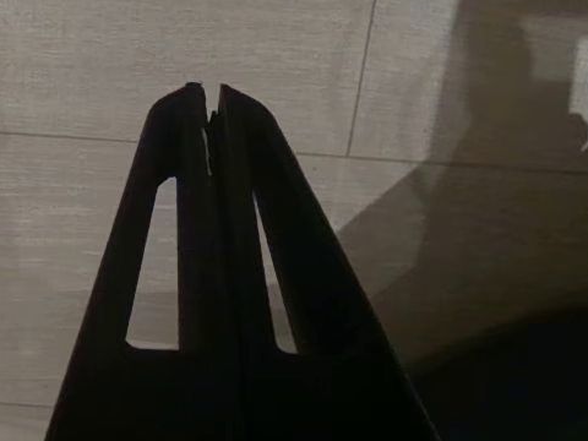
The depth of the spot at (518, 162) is forty-nine centimetres.
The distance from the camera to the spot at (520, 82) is forty-seven centimetres.
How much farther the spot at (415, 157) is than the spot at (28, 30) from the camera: seven centimetres.
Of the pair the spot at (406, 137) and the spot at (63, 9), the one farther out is the spot at (406, 137).
